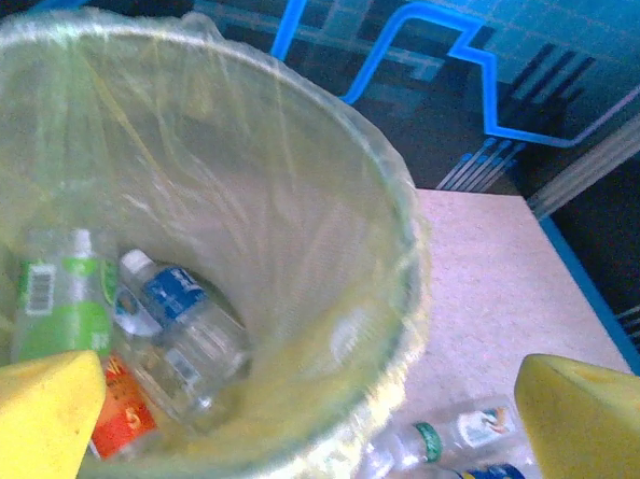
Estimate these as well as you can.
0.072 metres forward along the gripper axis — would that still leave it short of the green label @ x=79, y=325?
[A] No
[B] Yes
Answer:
B
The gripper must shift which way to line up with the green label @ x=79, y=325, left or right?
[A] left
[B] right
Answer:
A
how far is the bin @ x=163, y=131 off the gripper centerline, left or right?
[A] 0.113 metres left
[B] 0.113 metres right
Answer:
A
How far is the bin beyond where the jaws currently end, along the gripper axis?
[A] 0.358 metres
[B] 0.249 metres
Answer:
B
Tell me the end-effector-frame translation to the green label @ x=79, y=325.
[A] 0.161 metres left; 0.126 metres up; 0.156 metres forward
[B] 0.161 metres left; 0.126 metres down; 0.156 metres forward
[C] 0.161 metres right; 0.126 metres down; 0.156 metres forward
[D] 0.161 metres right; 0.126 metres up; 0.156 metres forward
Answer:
B
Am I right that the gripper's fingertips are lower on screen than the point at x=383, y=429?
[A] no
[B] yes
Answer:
A
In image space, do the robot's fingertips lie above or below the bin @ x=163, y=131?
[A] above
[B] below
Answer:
B
